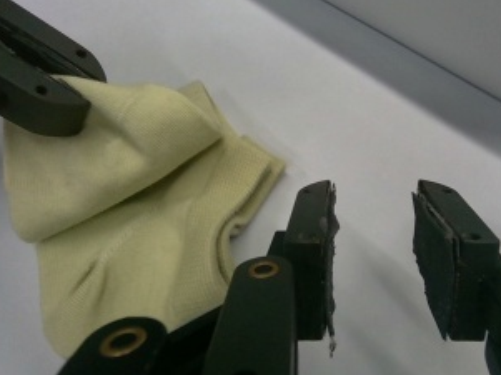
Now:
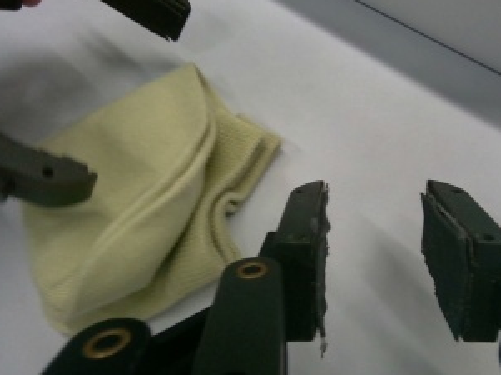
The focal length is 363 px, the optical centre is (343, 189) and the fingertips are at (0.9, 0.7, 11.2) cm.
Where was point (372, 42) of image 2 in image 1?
[376, 64]
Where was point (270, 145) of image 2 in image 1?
[275, 170]
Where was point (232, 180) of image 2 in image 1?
[238, 205]
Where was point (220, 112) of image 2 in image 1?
[227, 134]
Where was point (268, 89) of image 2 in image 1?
[273, 109]
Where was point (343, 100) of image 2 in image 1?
[347, 122]
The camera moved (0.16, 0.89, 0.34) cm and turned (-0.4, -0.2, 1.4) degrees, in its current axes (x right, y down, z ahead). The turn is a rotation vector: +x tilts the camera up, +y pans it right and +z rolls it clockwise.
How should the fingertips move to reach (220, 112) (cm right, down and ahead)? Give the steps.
In image 1: (227, 134)
Lens distortion: small
Corrected for the turn = (227, 134) rotated by (0.4, 0.2, -1.4) degrees = (227, 134)
Parallax in y = 134 − 112 = 22 px
Pixels from centre = 134 − 189 = -55 px
Depth = (focal length × move down − pixels from centre × move ahead) / parallax = (363 × 0.89 − (-55) × 0.34) / 22 = (323.07 − (-18.7)) / 22 = 341.77 / 22 = 15.5 cm
Right of the camera = (x − centre x) × depth / focal length = (220 − 343) × 15.5 / 363 = -5.3 cm
Down from the camera = (y − centre y) × depth / focal length = (112 − 189) × 15.5 / 363 = -3.3 cm
From the fingertips = (right, down, depth) − fingertips = (-5.3, -3.3, 15.5) − (0.9, 0.7, 11.2) = (-6.2, -4.0, 4.3) cm
Is that point where the fingertips would close? no
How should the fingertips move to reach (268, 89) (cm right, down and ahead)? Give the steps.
In image 1: (273, 109)
Lens distortion: small
Corrected for the turn = (273, 109) rotated by (0.4, 0.2, -1.4) degrees = (272, 108)
Parallax in y = 108 − 89 = 19 px
Pixels from centre = 108 − 189 = -81 px
Depth = (focal length × move down − pixels from centre × move ahead) / parallax = (363 × 0.89 − (-81) × 0.34) / 19 = (323.07 − (-27.54)) / 19 = 350.61 / 19 = 18.5 cm
Right of the camera = (x − centre x) × depth / focal length = (268 − 343) × 18.5 / 363 = -3.8 cm
Down from the camera = (y − centre y) × depth / focal length = (89 − 189) × 18.5 / 363 = -5.1 cm
From the fingertips = (right, down, depth) − fingertips = (-3.8, -5.1, 18.5) − (0.9, 0.7, 11.2) = (-4.7, -5.8, 7.3) cm
Is that point where the fingertips would close? no
